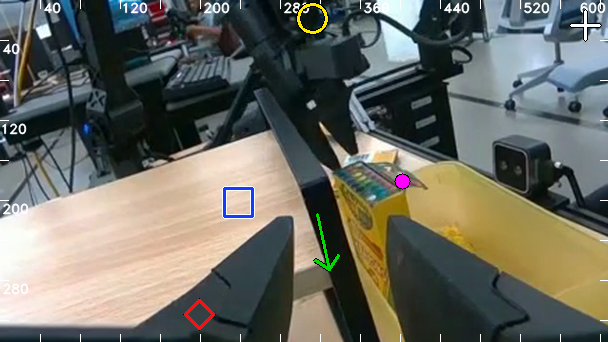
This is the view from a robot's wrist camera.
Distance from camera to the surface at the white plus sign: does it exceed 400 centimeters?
no
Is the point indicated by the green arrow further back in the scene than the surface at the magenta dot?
no
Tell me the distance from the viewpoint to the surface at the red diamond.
6.1 centimeters
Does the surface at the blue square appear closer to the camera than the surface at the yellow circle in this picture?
yes
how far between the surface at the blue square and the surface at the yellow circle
24.8 centimeters
